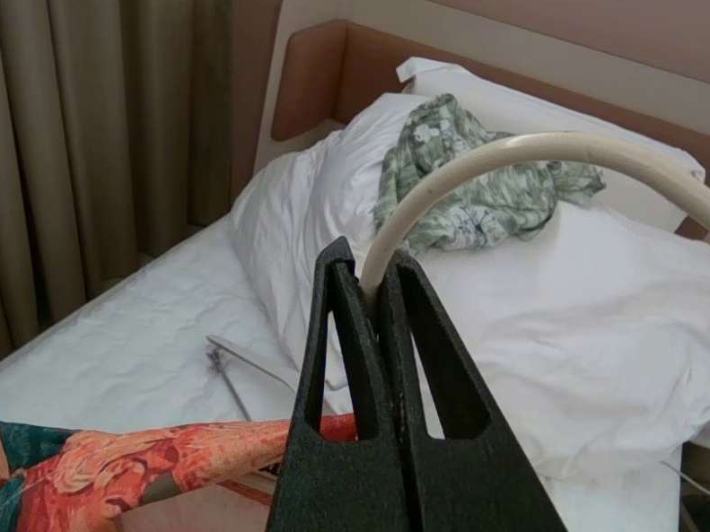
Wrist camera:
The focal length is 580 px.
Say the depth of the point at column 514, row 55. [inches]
60.8 inches
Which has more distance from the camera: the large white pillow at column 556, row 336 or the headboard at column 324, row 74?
the headboard
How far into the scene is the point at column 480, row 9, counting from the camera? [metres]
1.556 metres
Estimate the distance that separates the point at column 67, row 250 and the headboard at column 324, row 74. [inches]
35.8 inches
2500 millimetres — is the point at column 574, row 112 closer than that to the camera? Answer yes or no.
yes
